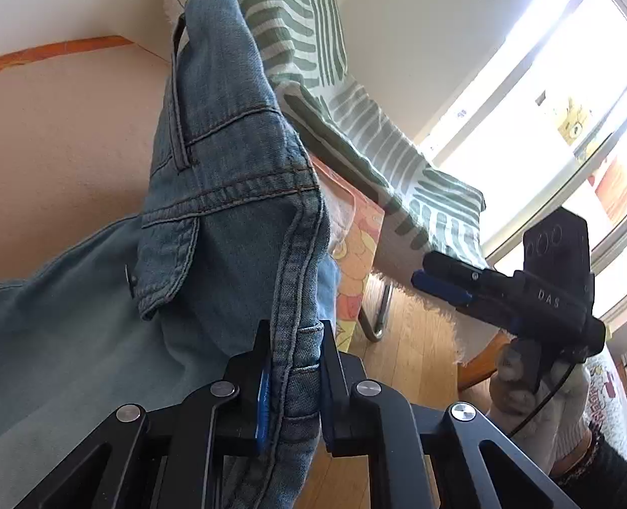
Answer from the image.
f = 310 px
(1) I'm trying to figure out if the surface at (528, 118) or the surface at (422, 421) is closer to the camera. Which?
Solution: The surface at (422, 421).
(2) Where along the depth axis is the surface at (483, 102), counting from the camera? Give it in centimetres.
Solution: 105.2 cm.
(3) What depth does the camera see the surface at (509, 121) at? Give it in centimetres.
Solution: 108.8 cm.
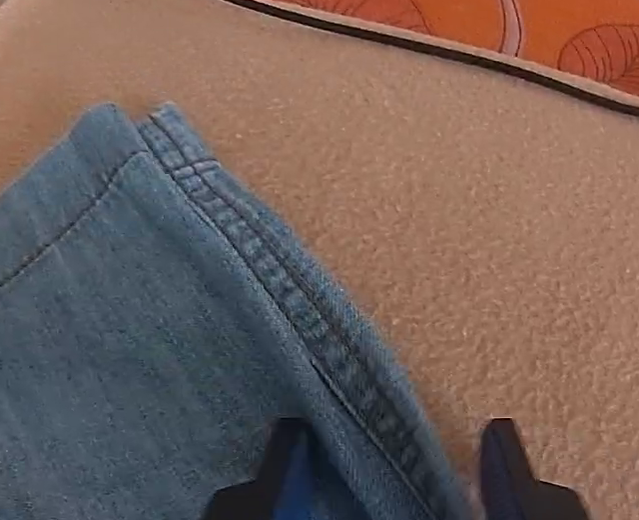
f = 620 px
(4) I'm trying to figure out if the surface at (134, 428) or the surface at (45, 79) is closer to the camera. Which?
Solution: The surface at (134, 428).
(5) Where along the depth axis is the surface at (19, 264), counting from the camera? Give it in centimetres.
Solution: 14.6 cm.
(6) What depth does the camera see the surface at (93, 179) at? Give it in centimetres.
Solution: 15.8 cm.
